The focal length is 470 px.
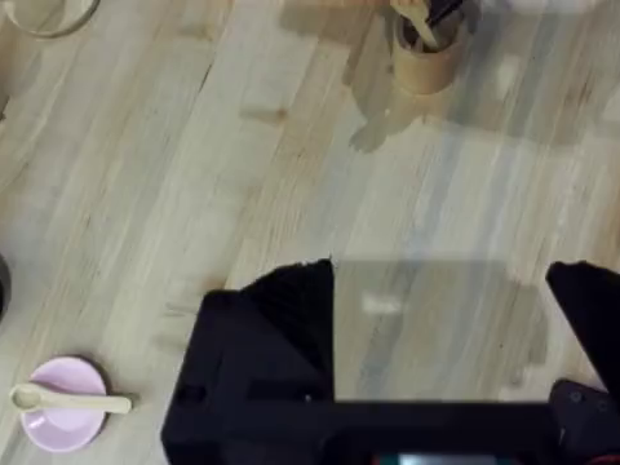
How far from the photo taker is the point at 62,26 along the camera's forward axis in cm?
48.1

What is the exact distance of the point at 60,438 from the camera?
414 millimetres

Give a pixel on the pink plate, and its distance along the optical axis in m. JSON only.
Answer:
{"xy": [54, 424], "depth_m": 0.418}

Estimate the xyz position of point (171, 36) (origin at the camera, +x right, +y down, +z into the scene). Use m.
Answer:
(-0.135, -0.191, 0.470)

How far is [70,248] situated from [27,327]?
3.17 inches

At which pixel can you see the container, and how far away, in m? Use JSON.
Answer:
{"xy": [423, 63], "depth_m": 0.374}

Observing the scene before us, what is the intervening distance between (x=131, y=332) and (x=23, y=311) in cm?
10.6

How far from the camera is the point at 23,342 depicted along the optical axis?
1.451 ft

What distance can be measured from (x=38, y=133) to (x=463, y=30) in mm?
405

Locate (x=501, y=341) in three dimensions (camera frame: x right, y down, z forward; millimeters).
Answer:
(159, 90, 381)

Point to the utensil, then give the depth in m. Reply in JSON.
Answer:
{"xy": [67, 401], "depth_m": 0.407}

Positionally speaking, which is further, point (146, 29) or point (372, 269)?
point (146, 29)

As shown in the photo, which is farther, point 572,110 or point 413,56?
point 572,110

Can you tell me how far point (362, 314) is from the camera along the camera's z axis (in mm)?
402

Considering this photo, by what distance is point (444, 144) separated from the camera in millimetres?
414

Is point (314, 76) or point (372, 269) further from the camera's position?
point (314, 76)

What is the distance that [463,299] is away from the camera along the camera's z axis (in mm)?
391

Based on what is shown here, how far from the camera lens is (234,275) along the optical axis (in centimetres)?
42.3

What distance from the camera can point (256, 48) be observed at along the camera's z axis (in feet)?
1.493

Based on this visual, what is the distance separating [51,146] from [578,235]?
49.1cm
